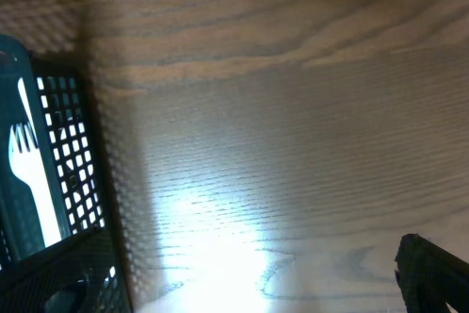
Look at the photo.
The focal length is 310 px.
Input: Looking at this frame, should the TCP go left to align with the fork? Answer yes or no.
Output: Yes
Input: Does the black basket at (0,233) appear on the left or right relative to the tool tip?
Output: left
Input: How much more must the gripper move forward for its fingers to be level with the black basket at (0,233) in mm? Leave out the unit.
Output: 146
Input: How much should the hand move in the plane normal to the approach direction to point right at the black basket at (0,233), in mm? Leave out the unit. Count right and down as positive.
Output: [-233, 122]
